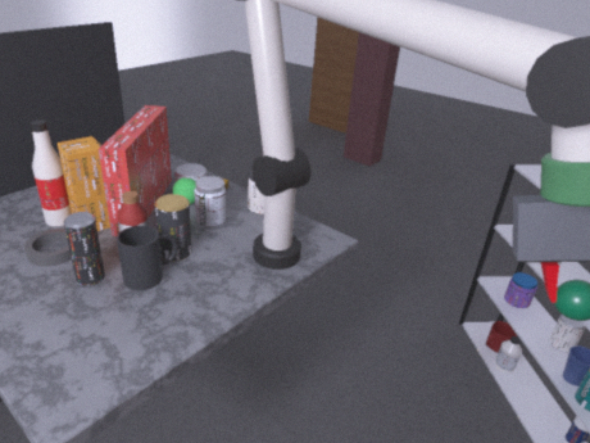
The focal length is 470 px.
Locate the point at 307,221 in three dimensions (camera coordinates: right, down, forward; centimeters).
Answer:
(2.5, 0.0, 109.3)

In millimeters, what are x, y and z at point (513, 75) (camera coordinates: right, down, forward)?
(210, -142, 474)

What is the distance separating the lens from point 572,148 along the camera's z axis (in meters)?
0.452

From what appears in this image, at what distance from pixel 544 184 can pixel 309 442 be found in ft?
4.276

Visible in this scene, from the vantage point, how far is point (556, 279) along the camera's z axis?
1.663ft

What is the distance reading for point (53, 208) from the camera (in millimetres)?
978

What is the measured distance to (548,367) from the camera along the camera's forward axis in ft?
5.118

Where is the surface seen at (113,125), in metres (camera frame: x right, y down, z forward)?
(-0.600, -0.317, 1.488)

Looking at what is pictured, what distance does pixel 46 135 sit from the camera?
92.0cm

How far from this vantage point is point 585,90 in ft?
1.376

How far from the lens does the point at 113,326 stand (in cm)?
75.3

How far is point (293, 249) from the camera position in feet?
3.037

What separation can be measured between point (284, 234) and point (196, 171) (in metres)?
0.416

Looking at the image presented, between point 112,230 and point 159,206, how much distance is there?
7.25 inches

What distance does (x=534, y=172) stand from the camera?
5.446 feet

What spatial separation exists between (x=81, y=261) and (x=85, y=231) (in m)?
0.062
